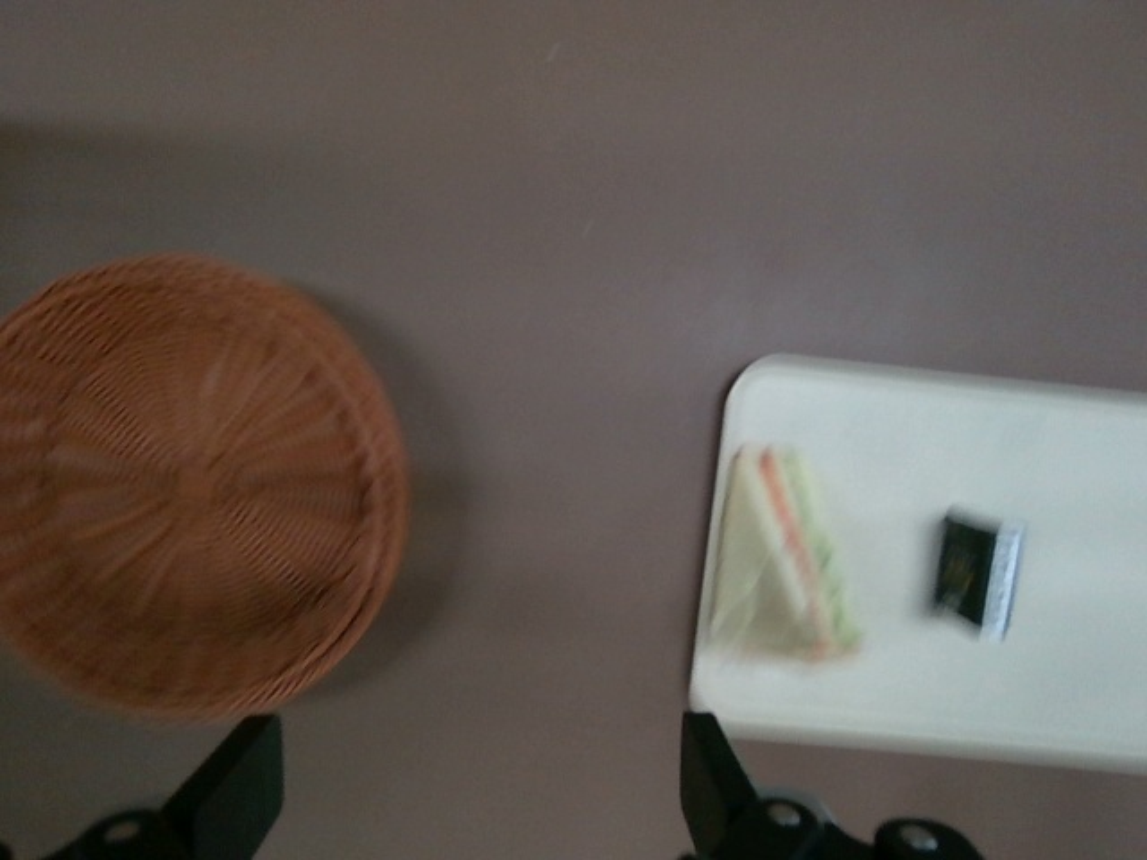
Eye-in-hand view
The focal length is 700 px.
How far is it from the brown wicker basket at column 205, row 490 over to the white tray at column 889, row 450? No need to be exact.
19 inches
